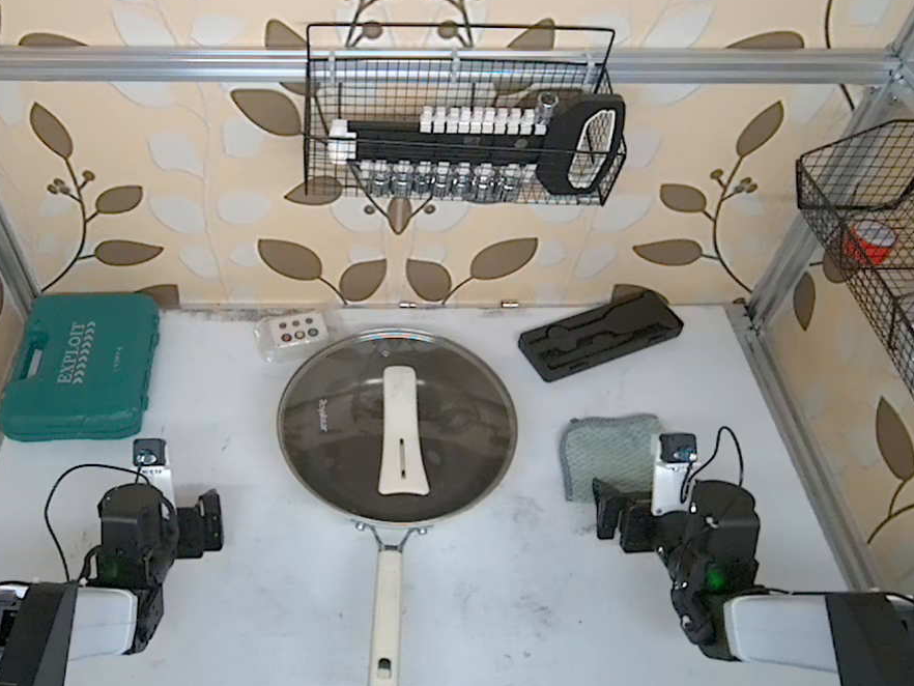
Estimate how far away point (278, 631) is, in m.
0.904
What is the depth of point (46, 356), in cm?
111.1
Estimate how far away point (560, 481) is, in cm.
102.9
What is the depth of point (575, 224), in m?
1.140
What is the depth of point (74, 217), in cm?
113.1
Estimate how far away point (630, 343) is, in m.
1.166
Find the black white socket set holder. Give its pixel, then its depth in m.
(446, 154), 0.869 m
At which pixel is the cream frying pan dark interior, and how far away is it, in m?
(391, 519), 0.880 m
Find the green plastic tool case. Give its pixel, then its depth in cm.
(89, 362), 109.2 cm
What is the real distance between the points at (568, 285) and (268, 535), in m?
0.630
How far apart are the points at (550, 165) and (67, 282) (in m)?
0.782
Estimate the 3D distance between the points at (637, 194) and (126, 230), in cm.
75.1
